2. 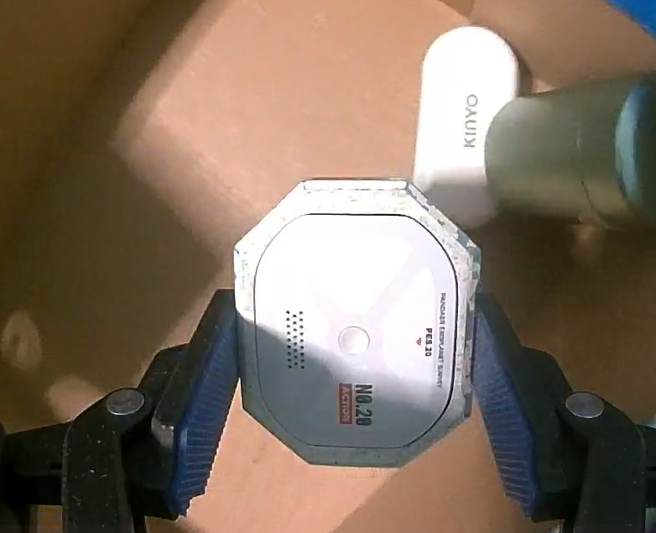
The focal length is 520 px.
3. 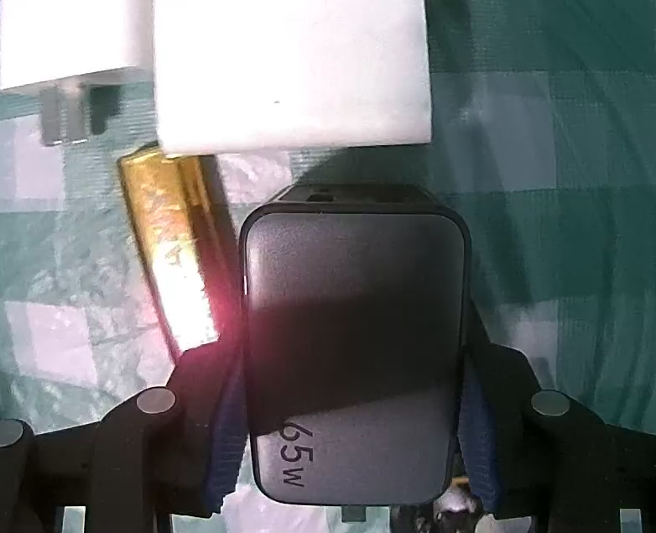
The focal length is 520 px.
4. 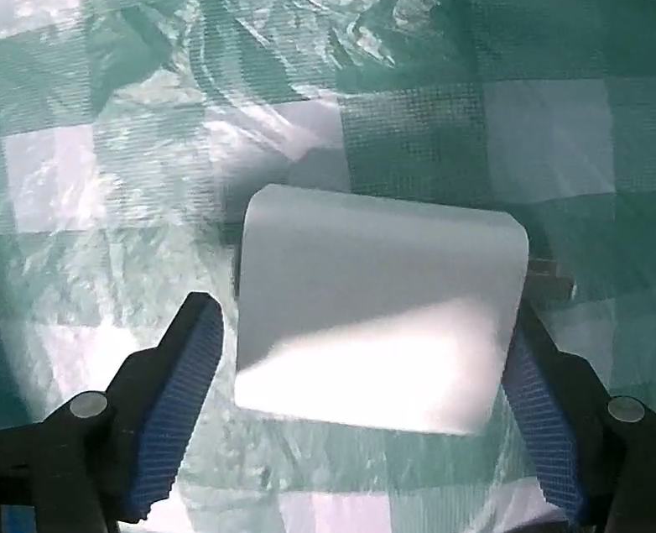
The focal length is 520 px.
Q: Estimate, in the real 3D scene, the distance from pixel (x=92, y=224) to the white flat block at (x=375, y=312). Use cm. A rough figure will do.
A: 9 cm
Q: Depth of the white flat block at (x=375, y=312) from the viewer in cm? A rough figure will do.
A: 11 cm
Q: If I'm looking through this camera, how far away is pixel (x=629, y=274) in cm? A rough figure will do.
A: 12 cm
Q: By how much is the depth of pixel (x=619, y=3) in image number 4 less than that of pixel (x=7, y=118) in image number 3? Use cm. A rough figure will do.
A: 4 cm
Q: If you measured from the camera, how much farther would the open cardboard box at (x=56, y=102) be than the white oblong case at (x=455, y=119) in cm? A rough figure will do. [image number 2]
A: 3 cm
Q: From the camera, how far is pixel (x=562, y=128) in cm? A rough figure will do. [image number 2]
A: 13 cm
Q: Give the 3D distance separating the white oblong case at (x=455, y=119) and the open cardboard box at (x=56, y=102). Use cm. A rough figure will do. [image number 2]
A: 17 cm
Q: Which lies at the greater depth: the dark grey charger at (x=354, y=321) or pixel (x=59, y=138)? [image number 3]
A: Pixel (x=59, y=138)
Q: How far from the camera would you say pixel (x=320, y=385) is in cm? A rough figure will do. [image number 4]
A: 11 cm
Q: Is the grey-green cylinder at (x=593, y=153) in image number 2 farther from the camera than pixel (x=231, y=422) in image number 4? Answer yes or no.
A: No
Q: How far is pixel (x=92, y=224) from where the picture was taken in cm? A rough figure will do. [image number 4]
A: 14 cm
